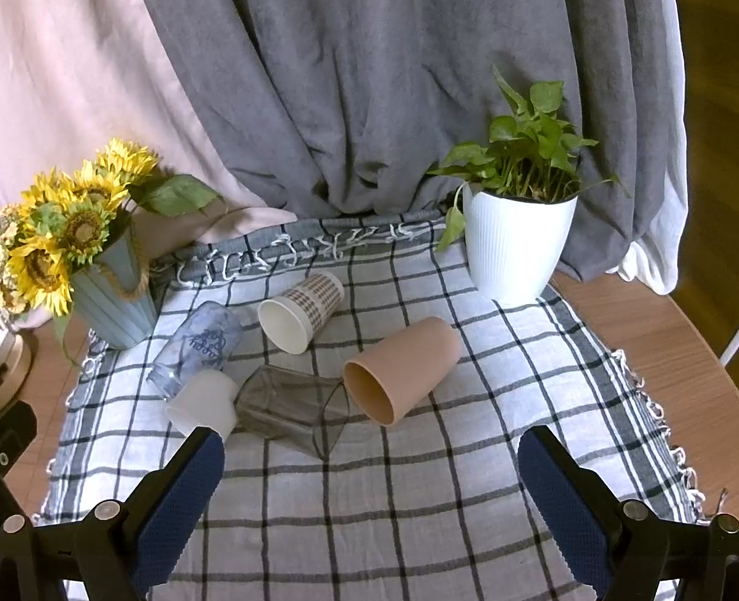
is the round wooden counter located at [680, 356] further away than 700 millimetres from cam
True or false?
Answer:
false
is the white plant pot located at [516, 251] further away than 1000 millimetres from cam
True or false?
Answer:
false
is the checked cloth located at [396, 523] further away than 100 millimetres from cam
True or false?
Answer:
true
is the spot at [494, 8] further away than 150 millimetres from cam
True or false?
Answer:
true
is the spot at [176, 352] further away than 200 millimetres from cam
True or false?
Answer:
true
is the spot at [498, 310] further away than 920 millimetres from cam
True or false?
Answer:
false
